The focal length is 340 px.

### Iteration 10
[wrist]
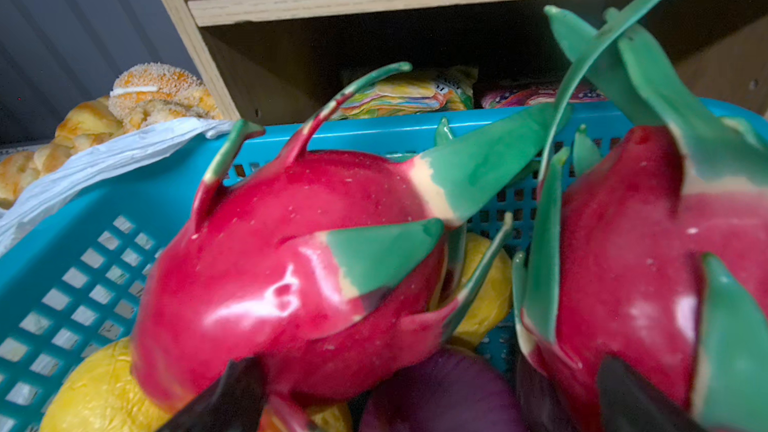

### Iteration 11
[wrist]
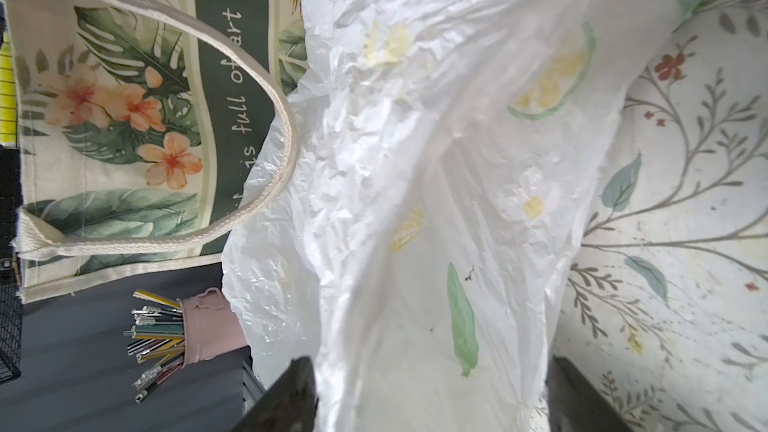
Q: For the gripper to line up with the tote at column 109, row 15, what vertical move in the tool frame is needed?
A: 0.077 m up
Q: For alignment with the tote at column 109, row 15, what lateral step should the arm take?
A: 0.227 m to the left
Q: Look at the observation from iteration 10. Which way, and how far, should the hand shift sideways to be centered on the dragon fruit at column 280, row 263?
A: 0.039 m to the left
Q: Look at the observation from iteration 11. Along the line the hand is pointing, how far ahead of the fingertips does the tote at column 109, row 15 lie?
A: 0.208 m
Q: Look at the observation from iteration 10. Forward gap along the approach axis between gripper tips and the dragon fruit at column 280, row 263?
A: 0.009 m
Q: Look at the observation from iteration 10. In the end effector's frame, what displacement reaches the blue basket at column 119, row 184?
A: 0.164 m to the left; 0.004 m up; 0.102 m forward
